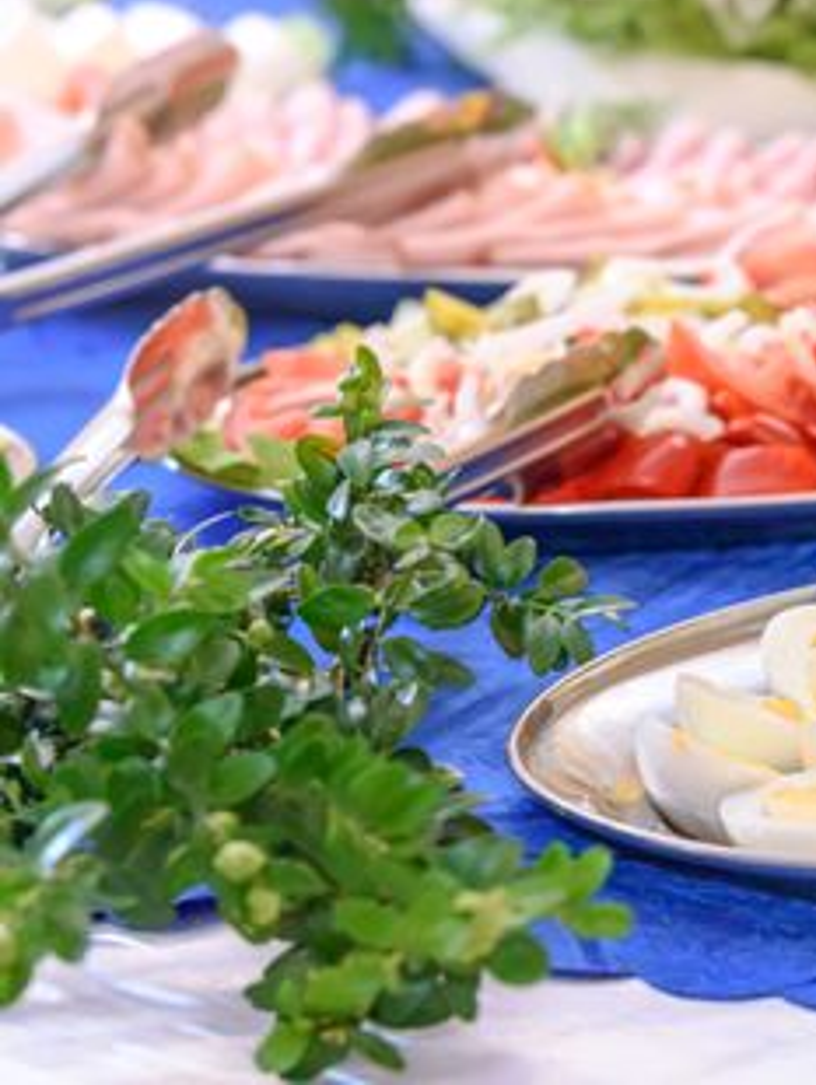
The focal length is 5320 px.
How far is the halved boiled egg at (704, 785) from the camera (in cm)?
129.0
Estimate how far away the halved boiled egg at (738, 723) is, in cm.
130.3
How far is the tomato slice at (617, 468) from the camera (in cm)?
163.8
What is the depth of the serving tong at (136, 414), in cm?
166.8
